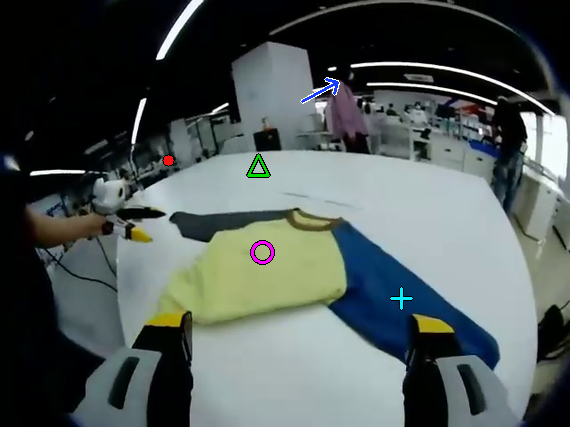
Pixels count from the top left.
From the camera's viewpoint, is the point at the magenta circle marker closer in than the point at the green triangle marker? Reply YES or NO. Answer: YES.
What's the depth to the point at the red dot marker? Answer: Depth: 4.2 m.
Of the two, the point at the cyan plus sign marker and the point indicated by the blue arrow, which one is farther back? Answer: The point indicated by the blue arrow is further.
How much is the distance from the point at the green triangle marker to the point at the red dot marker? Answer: Roughly 4.9 m.
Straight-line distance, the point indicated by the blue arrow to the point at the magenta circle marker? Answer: I get 1.9 m.
